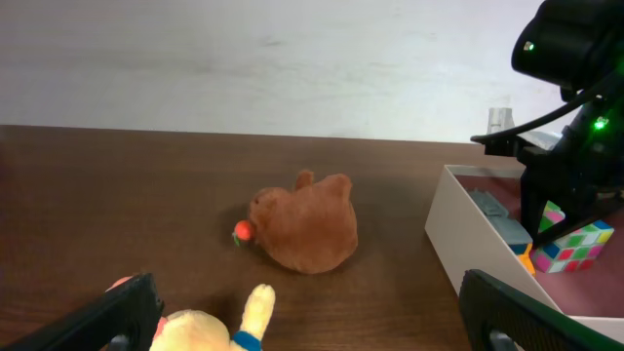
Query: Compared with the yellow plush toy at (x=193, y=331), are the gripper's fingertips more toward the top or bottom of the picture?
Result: top
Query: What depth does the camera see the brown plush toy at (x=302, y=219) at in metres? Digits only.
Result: 0.298
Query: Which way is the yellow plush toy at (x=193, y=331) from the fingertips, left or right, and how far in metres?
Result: left by 0.074
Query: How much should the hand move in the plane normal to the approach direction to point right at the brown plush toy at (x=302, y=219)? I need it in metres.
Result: left by 0.009 / down by 0.096
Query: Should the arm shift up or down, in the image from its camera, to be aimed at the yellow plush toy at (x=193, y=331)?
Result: down
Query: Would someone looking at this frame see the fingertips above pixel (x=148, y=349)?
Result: yes
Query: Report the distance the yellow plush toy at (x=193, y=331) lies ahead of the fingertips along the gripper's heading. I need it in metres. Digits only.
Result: 0.063
